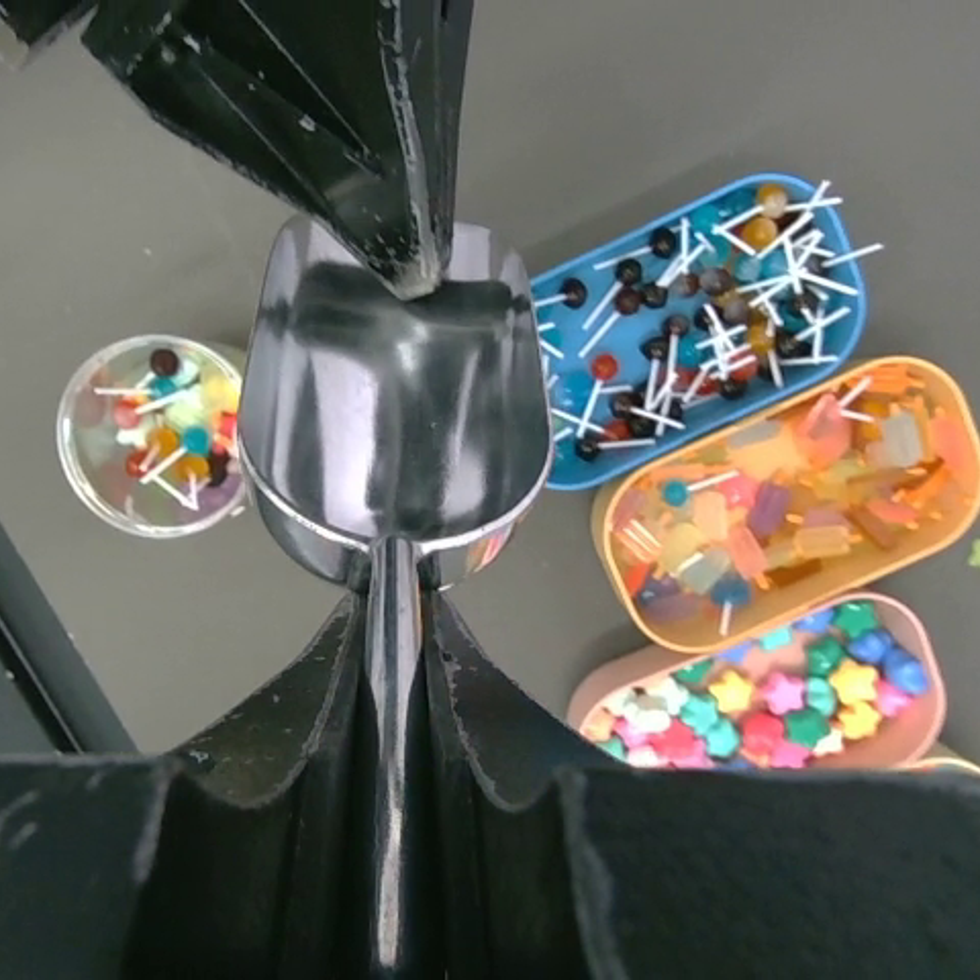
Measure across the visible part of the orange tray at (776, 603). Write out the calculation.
Physical span ≈ 19.0 cm
Edges: (617, 591), (973, 422)
Span in pixels = sqrt((973 - 617)^2 + (591 - 422)^2) = 394 px
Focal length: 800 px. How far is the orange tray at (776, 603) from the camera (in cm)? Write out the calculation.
Distance from the camera = focal length * physical span / span in pixels = 800 * 19.0 / 394 = 38.6 cm
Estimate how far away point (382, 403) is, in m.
0.131
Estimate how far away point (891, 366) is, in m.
0.388
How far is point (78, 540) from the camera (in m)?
0.434
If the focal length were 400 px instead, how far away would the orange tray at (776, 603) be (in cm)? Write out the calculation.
Distance from the camera = focal length * physical span / span in pixels = 400 * 19.0 / 394 = 19.3 cm
